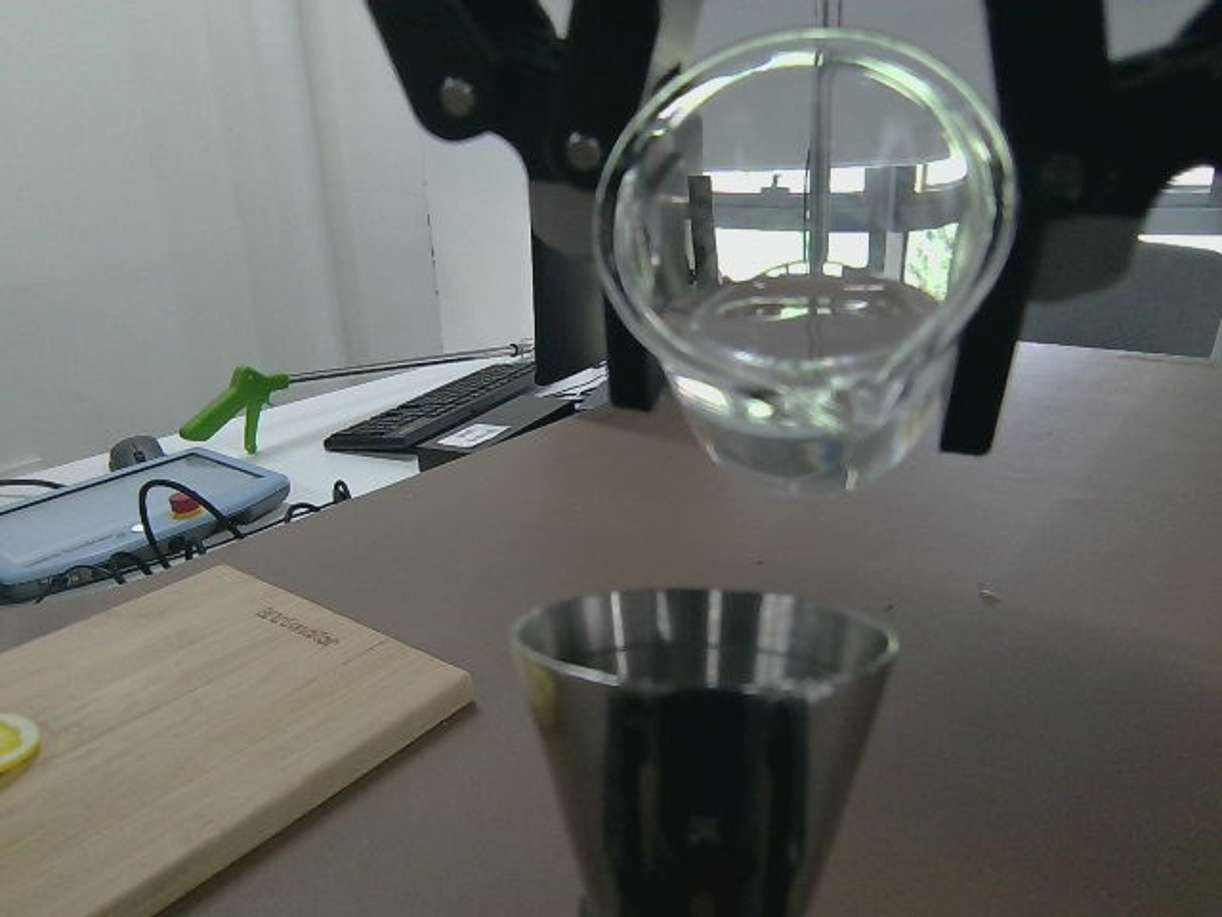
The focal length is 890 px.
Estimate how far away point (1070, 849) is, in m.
0.350
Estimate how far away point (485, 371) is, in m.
1.529
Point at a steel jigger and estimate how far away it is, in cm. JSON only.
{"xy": [703, 746], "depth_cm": 9.1}
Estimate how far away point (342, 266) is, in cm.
256.8
